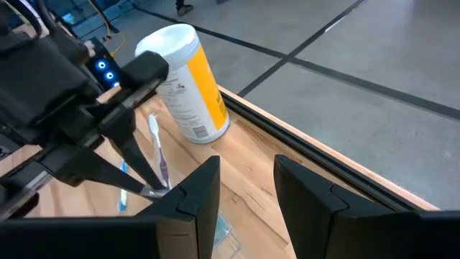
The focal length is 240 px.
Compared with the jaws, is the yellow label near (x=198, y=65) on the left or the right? Going by the photo, left.
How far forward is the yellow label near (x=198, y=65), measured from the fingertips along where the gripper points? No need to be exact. About 0.29 meters, forward only.
